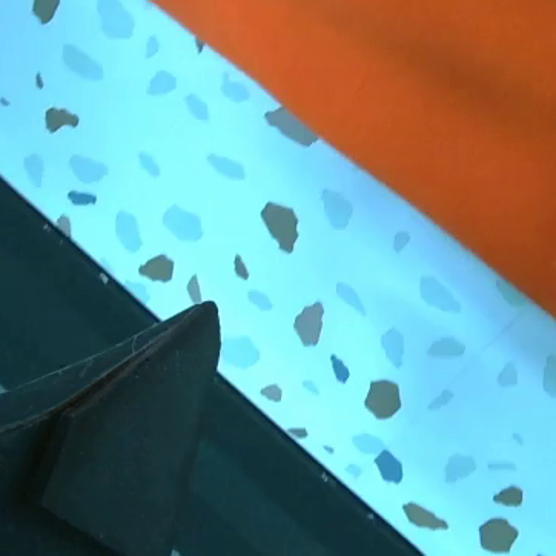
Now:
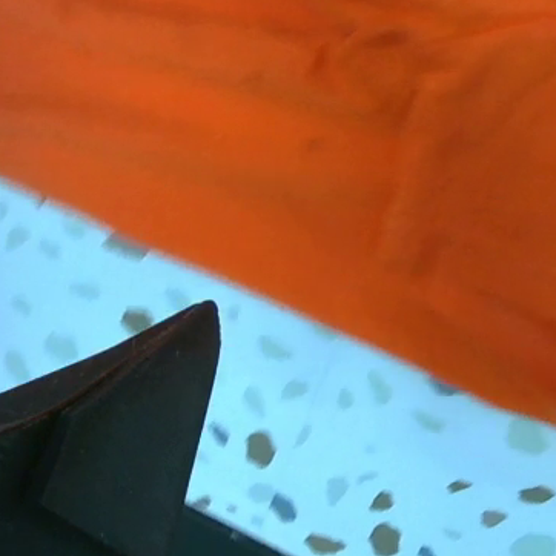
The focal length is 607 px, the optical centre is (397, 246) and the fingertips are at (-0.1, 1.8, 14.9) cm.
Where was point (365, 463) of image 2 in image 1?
[504, 450]
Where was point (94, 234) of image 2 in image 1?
[259, 100]
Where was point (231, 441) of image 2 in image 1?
[351, 381]
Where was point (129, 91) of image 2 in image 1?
out of view
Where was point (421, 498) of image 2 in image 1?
out of view
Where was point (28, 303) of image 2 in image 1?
[156, 164]
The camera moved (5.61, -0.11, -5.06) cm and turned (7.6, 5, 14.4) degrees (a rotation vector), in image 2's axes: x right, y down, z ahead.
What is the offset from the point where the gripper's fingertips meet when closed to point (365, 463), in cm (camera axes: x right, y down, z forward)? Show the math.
Same point in image 1: (504, 450)
Lens distortion: small
With the camera's turn undone = (504, 450) rotated by (-7.6, -5, -14.4) degrees = (514, 511)
Shift in x = 514 − 365 = 149 px
Pixels from centre = 514 − 397 = 117 px
Depth = (focal length × move right − pixels from centre × move ahead) ÷ shift = (607 × 5.61 − 117 × (-5.06)) ÷ 149 = (3405.27 − (-592.02)) ÷ 149 = 3997.29 ÷ 149 = 26.8 cm
Right of the camera = (x − centre x) × depth ÷ focal length = (365 − 397) × 26.8 ÷ 607 = -1.4 cm
Down from the camera = (y − centre y) × depth ÷ focal length = (463 − 246) × 26.8 ÷ 607 = 9.6 cm
Offset = (right, down, depth) − fingertips = (-1.4, 9.6, 26.8) − (-0.1, 1.8, 14.9) = (-1.3, 7.8, 11.9) cm
Between the fingers? no
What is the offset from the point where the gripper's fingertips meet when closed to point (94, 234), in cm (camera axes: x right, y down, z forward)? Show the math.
Same point in image 1: (259, 100)
Lens distortion: small
With the camera's turn undone = (259, 100) rotated by (-7.6, -5, -14.4) degrees = (183, 225)
Shift in x = 183 − 94 = 89 px
Pixels from centre = 183 − 397 = -214 px
Depth = (focal length × move right − pixels from centre × move ahead) ÷ shift = (607 × 5.61 − (-214) × (-5.06)) ÷ 89 = (3405.27 − 1082.84) ÷ 89 = 2322.43 ÷ 89 = 26.1 cm
Right of the camera = (x − centre x) × depth ÷ focal length = (94 − 397) × 26.1 ÷ 607 = -13.0 cm
Down from the camera = (y − centre y) × depth ÷ focal length = (234 − 246) × 26.1 ÷ 607 = -0.5 cm
Offset = (right, down, depth) − fingertips = (-13.0, -0.5, 26.1) − (-0.1, 1.8, 14.9) = (-12.9, -2.3, 11.2) cm
Between the fingers? no
